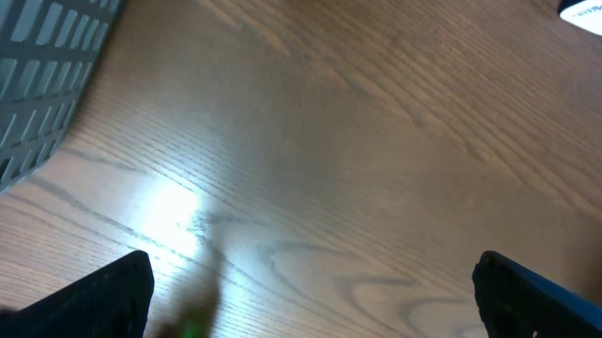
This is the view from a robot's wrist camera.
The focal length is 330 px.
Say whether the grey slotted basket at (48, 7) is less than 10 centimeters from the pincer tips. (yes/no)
No.
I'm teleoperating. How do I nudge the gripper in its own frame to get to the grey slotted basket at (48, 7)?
Left 15.1 centimeters, then up 6.4 centimeters, then forward 13.7 centimeters.
